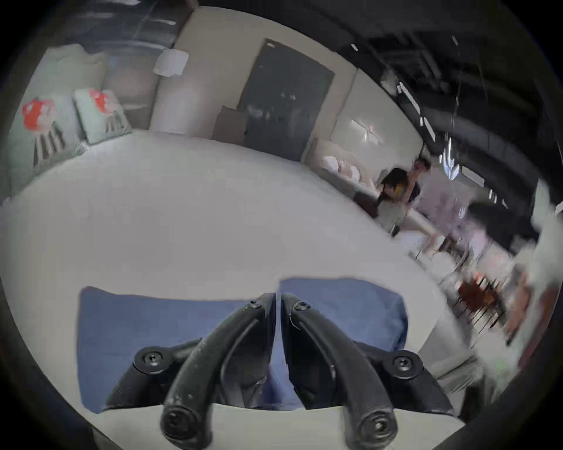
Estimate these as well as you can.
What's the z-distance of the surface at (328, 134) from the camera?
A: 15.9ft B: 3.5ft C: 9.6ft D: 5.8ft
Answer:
C
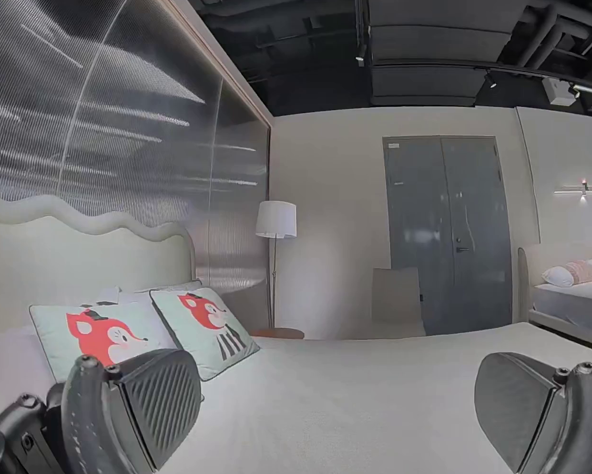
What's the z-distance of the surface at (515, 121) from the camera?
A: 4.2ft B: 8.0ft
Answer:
B
